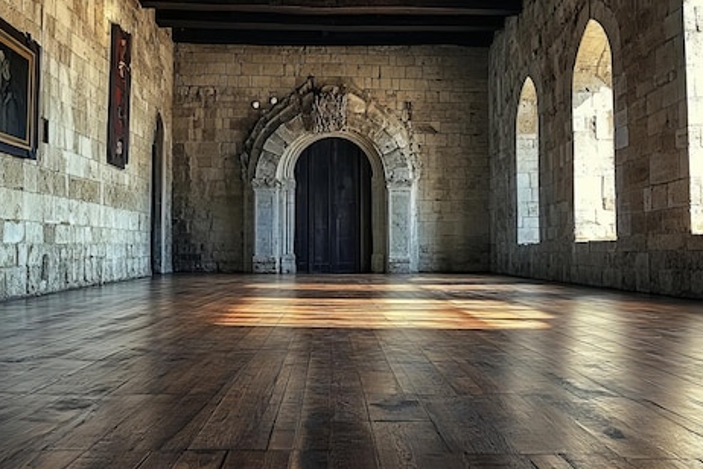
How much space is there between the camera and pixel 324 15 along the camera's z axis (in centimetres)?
1166

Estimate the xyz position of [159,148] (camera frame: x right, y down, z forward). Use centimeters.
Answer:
(-328, -147, 1230)

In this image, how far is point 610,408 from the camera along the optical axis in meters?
2.09

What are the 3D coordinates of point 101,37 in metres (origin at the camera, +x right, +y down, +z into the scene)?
(-3.08, -2.42, 8.82)

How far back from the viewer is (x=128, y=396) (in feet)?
7.18

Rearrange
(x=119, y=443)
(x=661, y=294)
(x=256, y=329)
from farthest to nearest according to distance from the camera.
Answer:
(x=661, y=294)
(x=256, y=329)
(x=119, y=443)

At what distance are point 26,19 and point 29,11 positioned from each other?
12 centimetres

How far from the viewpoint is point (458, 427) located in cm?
187

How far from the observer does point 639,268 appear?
7276 mm

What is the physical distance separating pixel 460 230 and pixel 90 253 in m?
6.89

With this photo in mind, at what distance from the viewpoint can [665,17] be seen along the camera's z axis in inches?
258

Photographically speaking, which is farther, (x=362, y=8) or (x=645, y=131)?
(x=362, y=8)

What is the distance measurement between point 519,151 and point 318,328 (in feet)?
26.3

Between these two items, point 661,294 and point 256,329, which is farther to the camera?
point 661,294

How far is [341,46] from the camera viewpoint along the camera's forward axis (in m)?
13.0

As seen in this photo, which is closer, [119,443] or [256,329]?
[119,443]

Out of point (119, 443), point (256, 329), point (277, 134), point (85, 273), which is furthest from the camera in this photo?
point (277, 134)

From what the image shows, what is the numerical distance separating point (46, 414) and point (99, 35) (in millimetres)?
7741

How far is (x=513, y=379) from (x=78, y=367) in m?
1.58

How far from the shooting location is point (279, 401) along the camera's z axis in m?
2.14

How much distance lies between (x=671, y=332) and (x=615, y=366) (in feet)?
4.07

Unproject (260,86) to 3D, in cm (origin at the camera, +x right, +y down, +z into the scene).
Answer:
(-162, -265, 1293)

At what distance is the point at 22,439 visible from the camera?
1.71 m
